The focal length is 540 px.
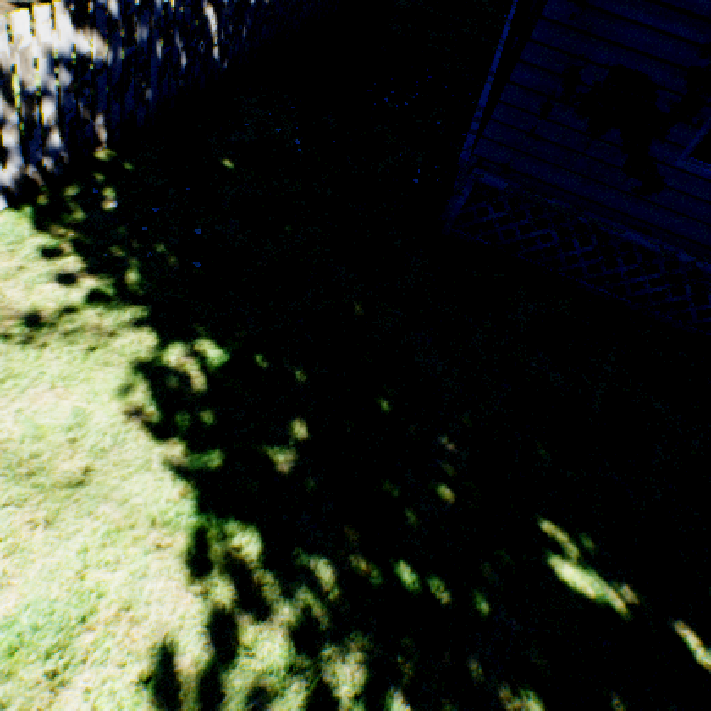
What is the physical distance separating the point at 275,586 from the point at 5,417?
242 centimetres

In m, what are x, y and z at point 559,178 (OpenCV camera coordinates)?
(2.49, -2.23, 6.86)

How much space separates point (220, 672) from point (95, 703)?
0.73 metres

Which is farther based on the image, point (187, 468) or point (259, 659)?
point (187, 468)

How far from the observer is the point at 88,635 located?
3341 mm

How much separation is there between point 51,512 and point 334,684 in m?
2.21

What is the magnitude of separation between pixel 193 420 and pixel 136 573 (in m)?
1.27

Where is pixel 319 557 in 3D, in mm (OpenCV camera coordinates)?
(-300, 1474, 4147)

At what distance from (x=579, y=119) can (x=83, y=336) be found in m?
5.90

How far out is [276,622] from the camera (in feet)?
12.4

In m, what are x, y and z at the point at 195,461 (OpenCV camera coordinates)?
(-1.30, 0.83, 4.30)

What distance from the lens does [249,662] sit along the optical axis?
140 inches

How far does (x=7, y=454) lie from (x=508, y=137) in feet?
20.6

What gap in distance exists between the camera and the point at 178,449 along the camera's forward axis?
432 cm

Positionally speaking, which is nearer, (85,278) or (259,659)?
(259,659)

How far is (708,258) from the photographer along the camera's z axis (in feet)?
23.2

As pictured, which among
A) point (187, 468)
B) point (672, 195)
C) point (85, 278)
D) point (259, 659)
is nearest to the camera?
point (259, 659)

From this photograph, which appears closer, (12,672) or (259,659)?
(12,672)

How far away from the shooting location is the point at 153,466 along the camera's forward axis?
416 cm

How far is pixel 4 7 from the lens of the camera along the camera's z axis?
857 centimetres

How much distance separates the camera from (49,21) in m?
4.71

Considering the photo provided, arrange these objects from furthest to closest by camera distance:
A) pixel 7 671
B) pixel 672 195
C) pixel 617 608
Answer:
pixel 672 195 → pixel 617 608 → pixel 7 671

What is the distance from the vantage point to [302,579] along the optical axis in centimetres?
400
